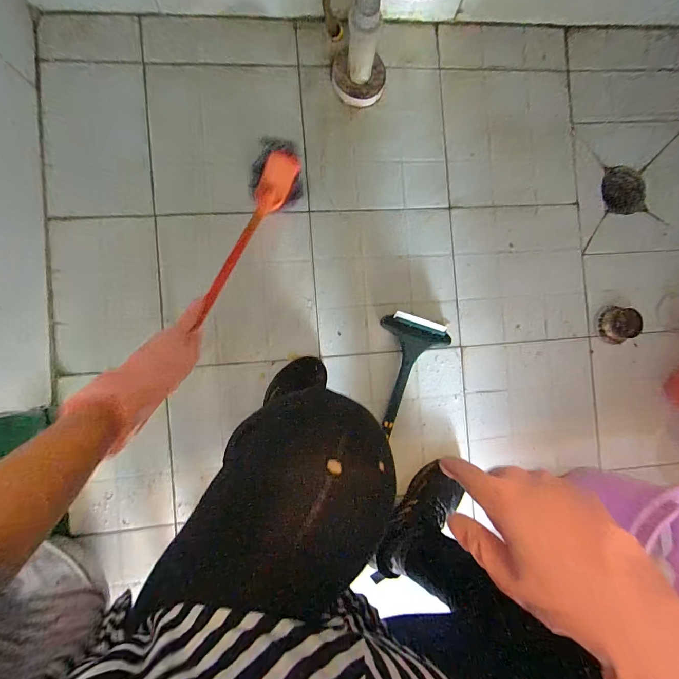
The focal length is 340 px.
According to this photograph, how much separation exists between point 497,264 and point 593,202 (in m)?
0.286

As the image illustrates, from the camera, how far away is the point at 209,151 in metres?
0.759

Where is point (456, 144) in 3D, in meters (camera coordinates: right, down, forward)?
(0.260, -0.430, 0.760)

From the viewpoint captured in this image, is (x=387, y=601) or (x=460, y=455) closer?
(x=387, y=601)

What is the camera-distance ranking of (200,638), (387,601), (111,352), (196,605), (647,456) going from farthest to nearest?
(647,456) > (111,352) > (387,601) > (196,605) > (200,638)

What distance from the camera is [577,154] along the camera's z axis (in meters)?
0.787

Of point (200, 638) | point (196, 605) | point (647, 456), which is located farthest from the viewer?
point (647, 456)

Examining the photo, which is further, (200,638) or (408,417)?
(408,417)

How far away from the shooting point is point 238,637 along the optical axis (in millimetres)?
201

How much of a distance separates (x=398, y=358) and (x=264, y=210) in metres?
0.392

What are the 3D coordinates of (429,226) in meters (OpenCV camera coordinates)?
(0.198, -0.244, 0.743)

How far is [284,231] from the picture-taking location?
2.292 ft

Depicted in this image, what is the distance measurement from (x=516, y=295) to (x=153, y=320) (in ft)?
2.513

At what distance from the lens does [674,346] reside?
0.807 metres

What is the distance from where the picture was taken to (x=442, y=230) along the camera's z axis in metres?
0.745

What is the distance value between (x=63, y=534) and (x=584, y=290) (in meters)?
1.211

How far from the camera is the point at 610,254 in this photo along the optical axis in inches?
31.87

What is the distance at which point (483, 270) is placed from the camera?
742mm

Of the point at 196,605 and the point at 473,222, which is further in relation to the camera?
the point at 473,222

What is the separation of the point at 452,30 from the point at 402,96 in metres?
0.201

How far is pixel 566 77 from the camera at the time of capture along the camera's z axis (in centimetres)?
80.2

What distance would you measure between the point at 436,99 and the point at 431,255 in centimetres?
34.3

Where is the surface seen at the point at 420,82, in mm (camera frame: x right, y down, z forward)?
(180, -559, 763)
